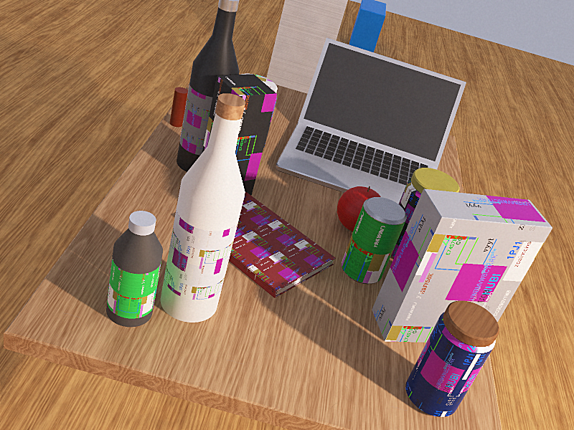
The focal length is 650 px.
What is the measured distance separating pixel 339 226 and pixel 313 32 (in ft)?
6.711

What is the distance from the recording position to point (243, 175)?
3.542ft

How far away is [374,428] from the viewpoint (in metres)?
0.775

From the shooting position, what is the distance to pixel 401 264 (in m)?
0.872

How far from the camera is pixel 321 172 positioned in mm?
1218

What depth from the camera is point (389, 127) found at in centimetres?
135.8

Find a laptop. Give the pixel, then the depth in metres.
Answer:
(370, 122), 1.360 metres

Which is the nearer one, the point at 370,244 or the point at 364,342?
the point at 364,342

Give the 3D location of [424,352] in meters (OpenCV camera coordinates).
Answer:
(0.167, 0.167, 0.793)

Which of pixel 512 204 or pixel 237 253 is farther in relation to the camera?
pixel 237 253

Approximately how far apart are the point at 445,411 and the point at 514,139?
3.040 metres

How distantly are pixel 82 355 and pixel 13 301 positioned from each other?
1.141 metres

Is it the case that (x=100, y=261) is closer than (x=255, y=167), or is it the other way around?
(x=100, y=261)

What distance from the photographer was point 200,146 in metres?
1.099

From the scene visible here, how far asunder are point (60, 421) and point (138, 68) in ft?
6.687

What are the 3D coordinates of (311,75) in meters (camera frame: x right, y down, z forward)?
(0.117, -0.657, 3.077)

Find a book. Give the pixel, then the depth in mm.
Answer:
(274,250), 986 mm

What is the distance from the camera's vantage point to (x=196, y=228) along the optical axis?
759 mm

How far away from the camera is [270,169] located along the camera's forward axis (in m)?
1.206
